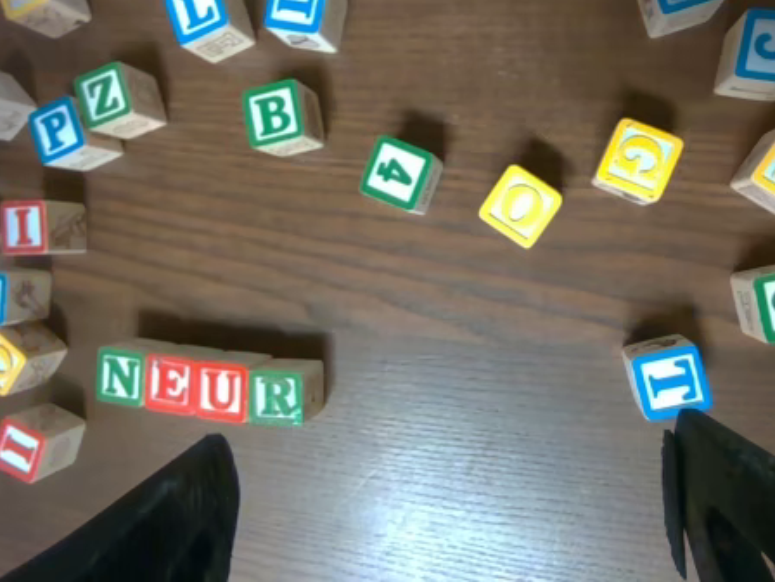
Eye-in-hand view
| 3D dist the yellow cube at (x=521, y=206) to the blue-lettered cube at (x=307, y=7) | 5.7in |
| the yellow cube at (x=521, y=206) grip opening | 1.1in |
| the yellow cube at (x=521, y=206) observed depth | 10.4in |
